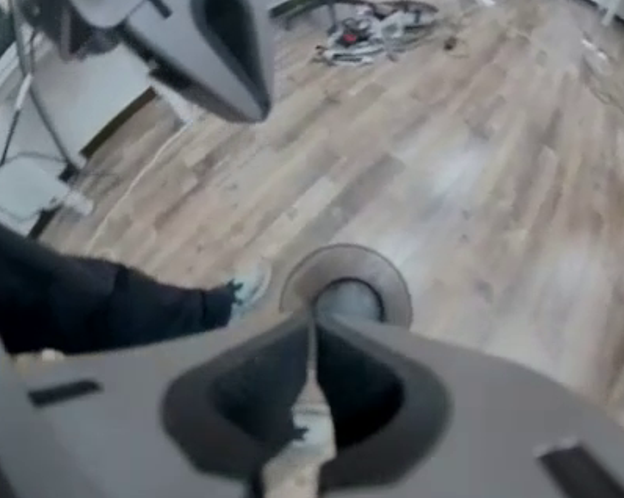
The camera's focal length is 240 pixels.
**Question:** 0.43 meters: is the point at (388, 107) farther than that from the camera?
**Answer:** Yes.

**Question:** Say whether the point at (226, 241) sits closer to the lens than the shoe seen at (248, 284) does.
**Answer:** No.

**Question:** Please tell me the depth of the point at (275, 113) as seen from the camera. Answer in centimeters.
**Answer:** 93.4

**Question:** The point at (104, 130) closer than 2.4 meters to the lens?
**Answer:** Yes.

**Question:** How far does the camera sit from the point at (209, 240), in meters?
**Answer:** 0.802

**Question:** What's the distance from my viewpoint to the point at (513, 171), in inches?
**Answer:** 26.2

